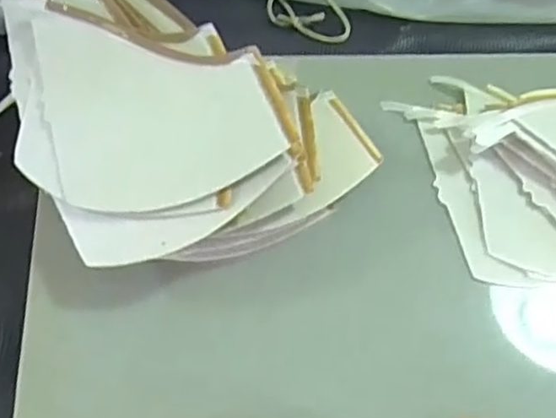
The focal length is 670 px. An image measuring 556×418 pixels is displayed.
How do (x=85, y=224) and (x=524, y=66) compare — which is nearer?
(x=85, y=224)

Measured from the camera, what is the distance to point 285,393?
243mm

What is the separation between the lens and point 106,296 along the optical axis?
0.25 m

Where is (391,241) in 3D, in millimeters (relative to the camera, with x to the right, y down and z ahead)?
(45, 13, 266)

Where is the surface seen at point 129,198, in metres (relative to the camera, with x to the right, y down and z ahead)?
(-0.051, -0.004, 0.229)

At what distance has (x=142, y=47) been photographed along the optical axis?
0.23m

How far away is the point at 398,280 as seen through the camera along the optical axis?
26.0 cm

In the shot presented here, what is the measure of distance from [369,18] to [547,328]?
1.35 meters

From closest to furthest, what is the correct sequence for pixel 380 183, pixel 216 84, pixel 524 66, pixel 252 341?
pixel 216 84 → pixel 252 341 → pixel 380 183 → pixel 524 66

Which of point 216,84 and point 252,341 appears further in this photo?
point 252,341

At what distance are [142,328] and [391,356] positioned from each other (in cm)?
9.3

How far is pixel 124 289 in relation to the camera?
25.3cm

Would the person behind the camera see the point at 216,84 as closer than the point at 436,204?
Yes

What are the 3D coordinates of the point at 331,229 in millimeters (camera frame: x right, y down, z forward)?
(21, 8, 266)

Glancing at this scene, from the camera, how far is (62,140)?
23.7 centimetres

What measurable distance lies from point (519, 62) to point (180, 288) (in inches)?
7.37

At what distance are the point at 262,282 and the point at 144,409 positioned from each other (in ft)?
0.21

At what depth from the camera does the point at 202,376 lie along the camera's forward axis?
24.3 cm

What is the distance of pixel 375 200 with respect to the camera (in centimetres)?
27.2

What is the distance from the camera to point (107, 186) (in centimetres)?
23.1

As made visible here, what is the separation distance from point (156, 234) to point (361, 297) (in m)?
0.08

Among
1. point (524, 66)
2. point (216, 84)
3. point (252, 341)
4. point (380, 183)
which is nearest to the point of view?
point (216, 84)

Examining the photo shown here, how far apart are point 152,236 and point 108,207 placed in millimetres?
19
